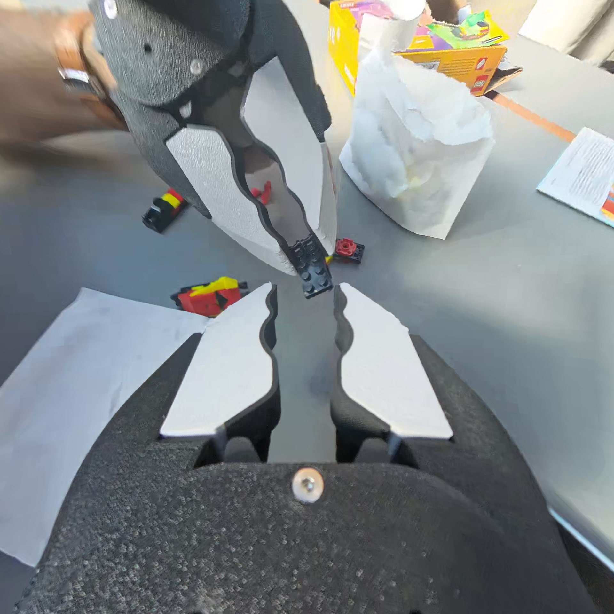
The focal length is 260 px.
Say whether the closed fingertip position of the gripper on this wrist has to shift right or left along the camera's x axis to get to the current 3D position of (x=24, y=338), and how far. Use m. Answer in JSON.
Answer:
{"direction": "left", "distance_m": 0.199}

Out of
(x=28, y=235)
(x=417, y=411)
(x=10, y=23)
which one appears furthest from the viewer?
(x=28, y=235)

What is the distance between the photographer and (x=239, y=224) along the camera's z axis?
5.44 inches

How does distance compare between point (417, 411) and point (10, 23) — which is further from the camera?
point (10, 23)

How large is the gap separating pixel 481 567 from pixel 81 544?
0.067m

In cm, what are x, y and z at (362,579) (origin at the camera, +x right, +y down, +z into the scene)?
(0.8, 4.1, 3.9)

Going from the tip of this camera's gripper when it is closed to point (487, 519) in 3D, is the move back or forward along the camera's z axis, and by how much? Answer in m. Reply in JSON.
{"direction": "back", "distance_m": 0.098}

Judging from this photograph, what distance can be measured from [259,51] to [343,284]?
0.112m

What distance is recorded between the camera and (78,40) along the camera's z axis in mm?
166

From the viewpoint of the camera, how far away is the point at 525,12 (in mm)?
2122

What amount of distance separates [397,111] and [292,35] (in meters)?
0.082

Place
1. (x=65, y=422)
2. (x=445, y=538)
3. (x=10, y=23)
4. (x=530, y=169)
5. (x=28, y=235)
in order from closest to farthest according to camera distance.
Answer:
(x=445, y=538) → (x=65, y=422) → (x=10, y=23) → (x=28, y=235) → (x=530, y=169)

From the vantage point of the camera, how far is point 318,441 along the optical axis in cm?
15.4

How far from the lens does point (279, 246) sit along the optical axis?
139 mm

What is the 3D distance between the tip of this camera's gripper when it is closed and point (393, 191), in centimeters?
11.9

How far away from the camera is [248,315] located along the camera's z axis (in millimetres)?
102

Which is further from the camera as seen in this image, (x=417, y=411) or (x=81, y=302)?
(x=81, y=302)

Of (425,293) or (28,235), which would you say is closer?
(425,293)

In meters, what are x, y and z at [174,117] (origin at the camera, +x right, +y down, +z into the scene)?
(-0.067, -0.096, 0.130)

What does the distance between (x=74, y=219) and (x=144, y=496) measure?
0.891ft

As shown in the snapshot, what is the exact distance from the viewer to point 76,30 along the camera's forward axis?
16.4 cm

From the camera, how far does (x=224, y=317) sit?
10.0 centimetres

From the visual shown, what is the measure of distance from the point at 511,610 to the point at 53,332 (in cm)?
24.6

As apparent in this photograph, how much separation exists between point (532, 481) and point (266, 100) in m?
0.164

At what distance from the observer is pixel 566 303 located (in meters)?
0.192

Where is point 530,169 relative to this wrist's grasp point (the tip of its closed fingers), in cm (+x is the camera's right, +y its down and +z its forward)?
(22.2, -12.6, 11.2)

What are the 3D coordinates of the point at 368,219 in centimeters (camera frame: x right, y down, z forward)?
(5.5, -7.7, 22.8)
